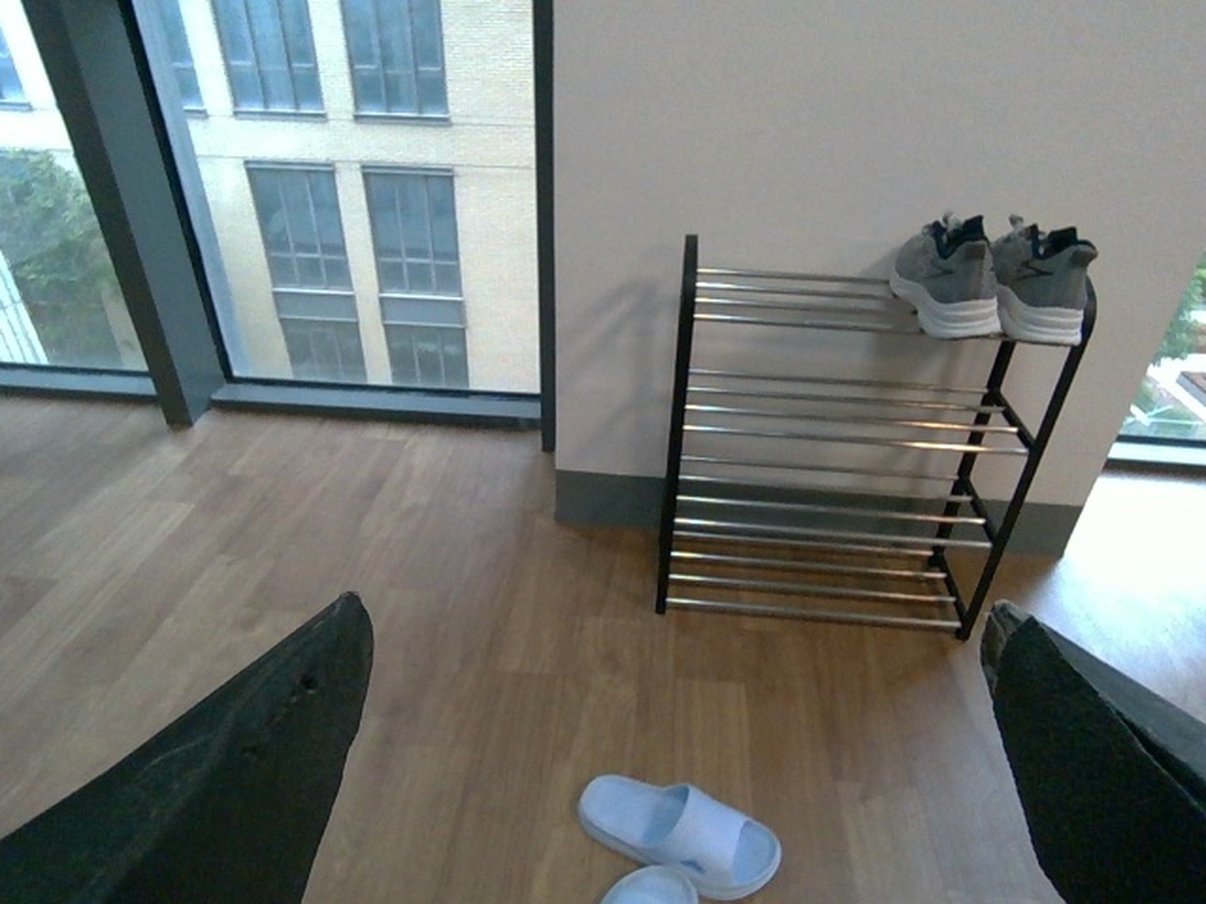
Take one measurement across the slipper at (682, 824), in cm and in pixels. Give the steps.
Physical span: about 8.1 cm
Opposite edges: (664, 863), (700, 790)
Span in the image = sqrt((700 - 664)^2 + (863 - 790)^2) = 81 px
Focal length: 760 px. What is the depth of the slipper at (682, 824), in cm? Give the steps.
Distance from the camera = focal length * physical span / span in the image = 760 * 8.1 / 81 = 76.0 cm
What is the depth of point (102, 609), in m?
1.11
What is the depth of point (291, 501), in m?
1.34
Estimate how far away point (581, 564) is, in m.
1.20
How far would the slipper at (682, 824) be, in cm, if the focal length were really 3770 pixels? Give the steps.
Distance from the camera = focal length * physical span / span in the image = 3770 * 8.1 / 81 = 377.0 cm
